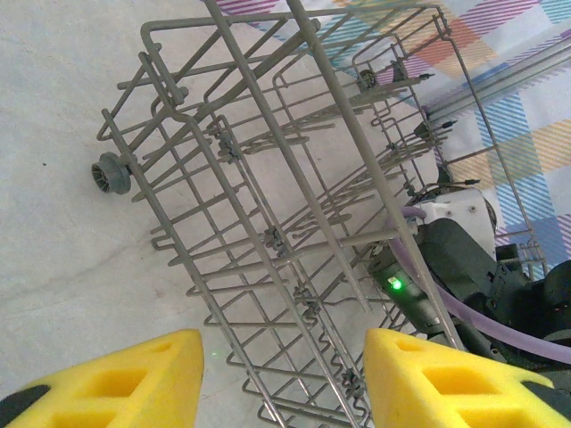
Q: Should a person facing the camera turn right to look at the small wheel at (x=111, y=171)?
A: yes
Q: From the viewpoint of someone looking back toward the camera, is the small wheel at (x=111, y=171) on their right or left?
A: right
